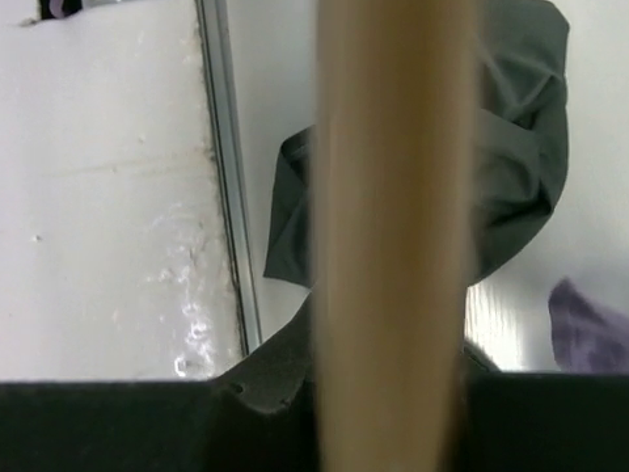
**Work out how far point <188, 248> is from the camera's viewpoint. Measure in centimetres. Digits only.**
41.1

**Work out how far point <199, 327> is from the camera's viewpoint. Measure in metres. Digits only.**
0.413

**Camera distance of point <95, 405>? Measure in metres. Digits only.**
0.035

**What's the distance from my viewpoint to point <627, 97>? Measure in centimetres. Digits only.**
36.4

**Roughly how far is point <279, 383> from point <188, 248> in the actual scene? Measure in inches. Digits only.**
13.5

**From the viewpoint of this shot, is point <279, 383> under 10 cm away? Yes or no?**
Yes.

